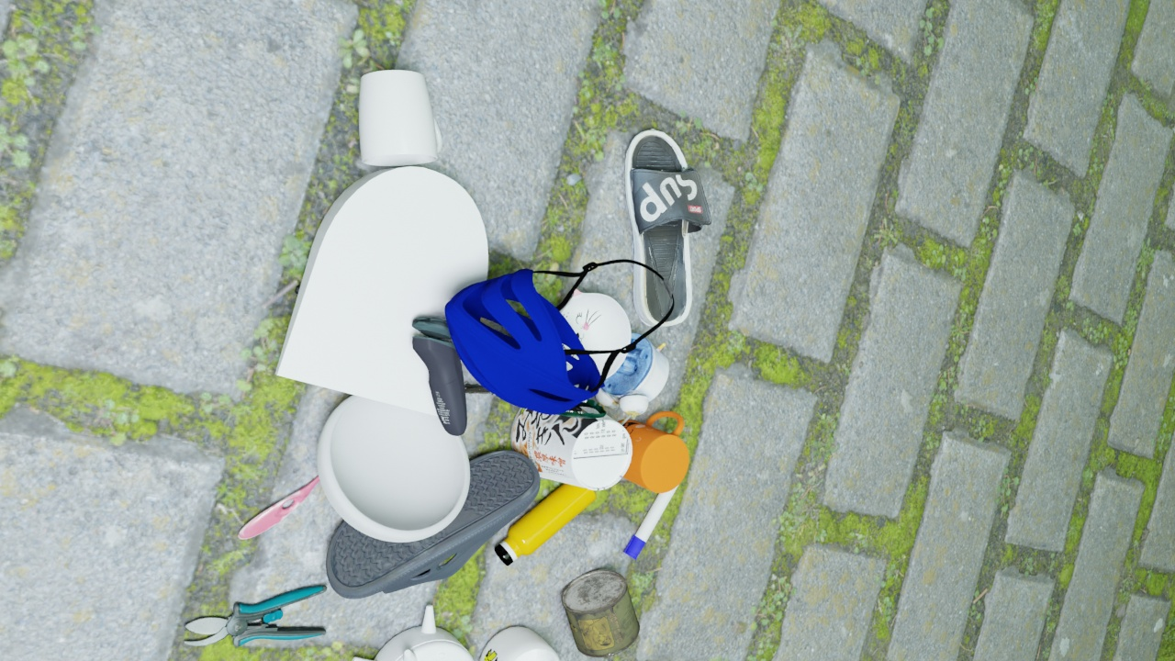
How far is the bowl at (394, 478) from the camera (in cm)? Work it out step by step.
Opposite edges: (317, 469), (470, 469)
True span across the view ≈ 17.0 cm
Span in the image = 470 - 317 = 153 px
Focal length ≈ 840 px
Distance = focal length · true span / span in the image = 840 · 17.0 / 153 = 93.3 cm
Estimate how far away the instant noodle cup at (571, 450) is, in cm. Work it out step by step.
Opposite edges: (511, 444), (632, 453)
True span across the view ≈ 15.2 cm
Span in the image = √((632 - 511)² + (453 - 444)²) = 121 px
Distance = focal length · true span / span in the image = 840 · 15.2 / 121 = 105.5 cm
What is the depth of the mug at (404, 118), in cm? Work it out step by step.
Opposite edges: (399, 69), (399, 166)
True span across the view ≈ 10.5 cm
Span in the image = 166 - 69 = 97 px
Distance = focal length · true span / span in the image = 840 · 10.5 / 97 = 90.9 cm
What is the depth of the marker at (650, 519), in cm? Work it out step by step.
Opposite edges: (672, 489), (631, 557)
True span across the view ≈ 11.3 cm
Span in the image = √((672 - 631)² + (557 - 489)²) = 79 px
Distance = focal length · true span / span in the image = 840 · 11.3 / 79 = 120.2 cm
